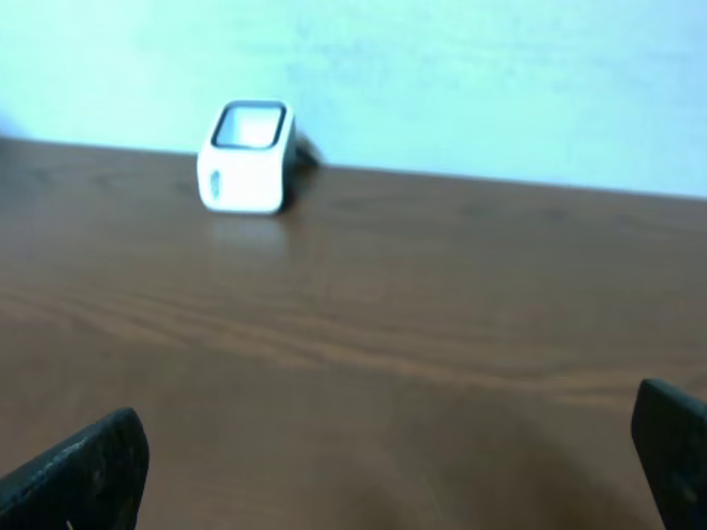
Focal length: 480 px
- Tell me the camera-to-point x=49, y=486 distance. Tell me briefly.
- 6.8 centimeters or so.
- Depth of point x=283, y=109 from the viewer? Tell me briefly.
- It's about 53.6 centimeters away.
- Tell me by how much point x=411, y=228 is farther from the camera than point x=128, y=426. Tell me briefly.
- Point x=411, y=228 is 40.0 centimeters farther back.
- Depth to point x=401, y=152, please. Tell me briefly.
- 59.8 centimeters.
